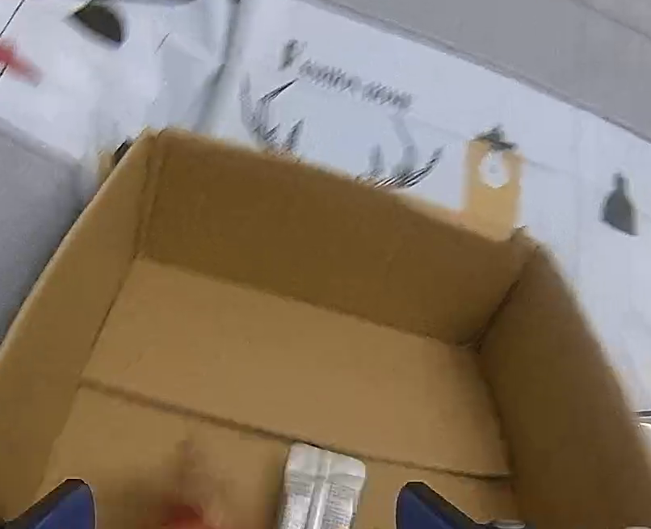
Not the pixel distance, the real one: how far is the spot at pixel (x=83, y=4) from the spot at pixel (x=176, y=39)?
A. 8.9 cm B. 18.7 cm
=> A
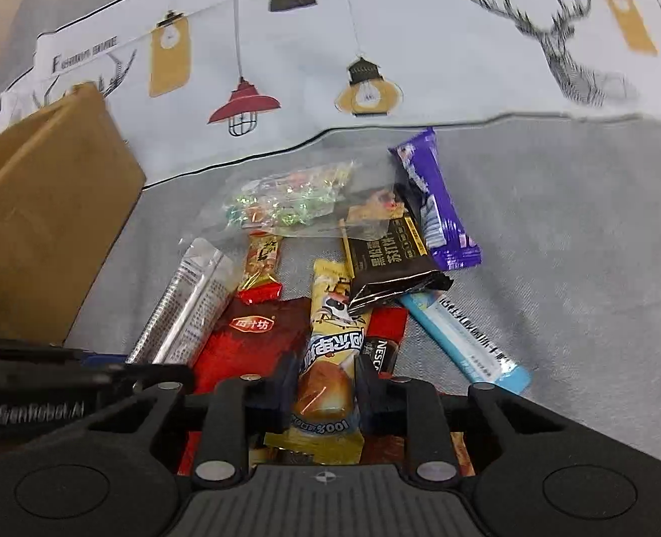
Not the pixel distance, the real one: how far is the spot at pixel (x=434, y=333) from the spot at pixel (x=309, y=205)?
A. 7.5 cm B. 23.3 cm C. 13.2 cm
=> C
